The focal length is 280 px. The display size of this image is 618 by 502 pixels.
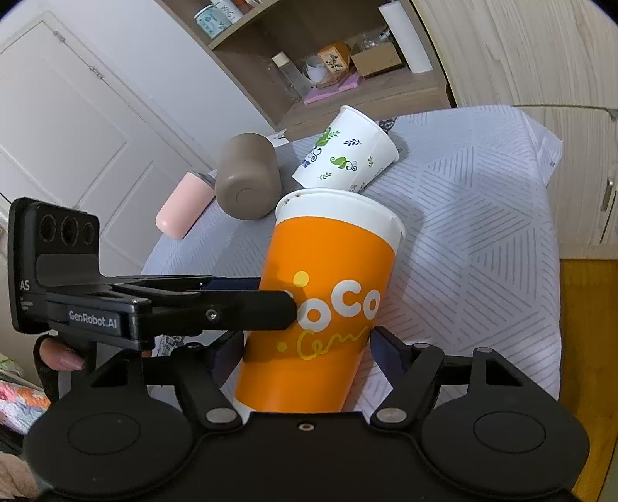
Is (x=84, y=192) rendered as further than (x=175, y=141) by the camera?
No

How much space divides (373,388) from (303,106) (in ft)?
2.559

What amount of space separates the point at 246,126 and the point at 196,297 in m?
1.339

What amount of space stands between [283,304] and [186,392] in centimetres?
7.0

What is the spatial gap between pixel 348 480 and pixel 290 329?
0.090 metres

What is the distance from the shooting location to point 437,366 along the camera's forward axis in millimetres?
78

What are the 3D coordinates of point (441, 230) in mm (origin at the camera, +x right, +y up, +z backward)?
(99, 27, -191)

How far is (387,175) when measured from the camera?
252mm

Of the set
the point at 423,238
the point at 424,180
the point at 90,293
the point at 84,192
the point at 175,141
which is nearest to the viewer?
the point at 90,293

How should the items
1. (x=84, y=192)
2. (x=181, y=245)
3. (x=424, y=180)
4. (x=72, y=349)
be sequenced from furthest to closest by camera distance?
(x=84, y=192)
(x=181, y=245)
(x=424, y=180)
(x=72, y=349)

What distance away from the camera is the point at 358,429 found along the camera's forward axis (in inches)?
2.09

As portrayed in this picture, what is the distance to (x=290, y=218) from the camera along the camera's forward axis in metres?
0.143

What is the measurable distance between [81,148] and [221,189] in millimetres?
1256

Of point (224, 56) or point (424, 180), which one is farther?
point (224, 56)

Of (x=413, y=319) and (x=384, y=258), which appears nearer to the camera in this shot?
(x=384, y=258)

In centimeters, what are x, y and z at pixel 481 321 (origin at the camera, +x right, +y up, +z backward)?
(10.4, -3.2, -14.4)

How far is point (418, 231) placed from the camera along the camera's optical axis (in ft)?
0.666

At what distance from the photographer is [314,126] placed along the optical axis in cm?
66.5

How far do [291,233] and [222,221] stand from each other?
10.86 inches

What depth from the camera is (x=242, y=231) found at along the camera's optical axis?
13.52 inches

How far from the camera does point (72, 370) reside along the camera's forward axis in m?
0.131

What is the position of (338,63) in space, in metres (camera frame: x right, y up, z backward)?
(0.096, 0.575, -0.657)

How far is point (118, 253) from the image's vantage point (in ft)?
3.825
